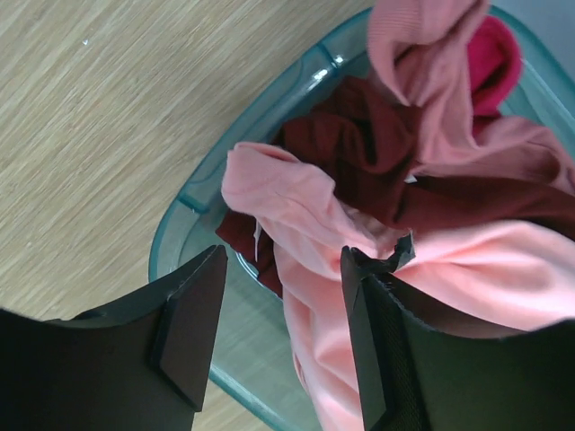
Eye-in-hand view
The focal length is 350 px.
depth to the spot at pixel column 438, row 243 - 17.5 cm
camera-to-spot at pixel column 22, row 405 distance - 4.3 cm
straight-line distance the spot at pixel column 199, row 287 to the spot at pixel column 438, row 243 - 12.3 cm
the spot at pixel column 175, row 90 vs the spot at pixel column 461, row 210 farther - the spot at pixel column 175, row 90
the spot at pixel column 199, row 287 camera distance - 10.8 cm
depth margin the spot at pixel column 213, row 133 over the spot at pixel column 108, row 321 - 18.4 cm
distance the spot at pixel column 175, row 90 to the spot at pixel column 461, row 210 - 20.0 cm
